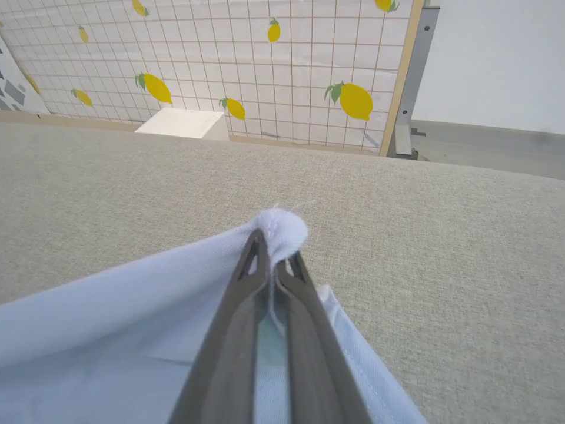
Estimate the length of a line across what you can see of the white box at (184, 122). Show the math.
True size ≈ 23.2 cm
Edges: (148, 120), (227, 126)
Apparent size = √((227 − 148)² + (126 − 120)²) = 79 px
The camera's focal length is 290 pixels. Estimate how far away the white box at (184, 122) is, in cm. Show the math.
Distance = focal length × true size / apparent size = 290 × 23.2 / 79 = 85.2 cm
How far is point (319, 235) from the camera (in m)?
0.221
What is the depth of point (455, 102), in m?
0.773
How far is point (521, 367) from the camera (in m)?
0.148
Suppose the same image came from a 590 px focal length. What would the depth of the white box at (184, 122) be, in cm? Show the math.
Distance = focal length × true size / apparent size = 590 × 23.2 / 79 = 173.3 cm
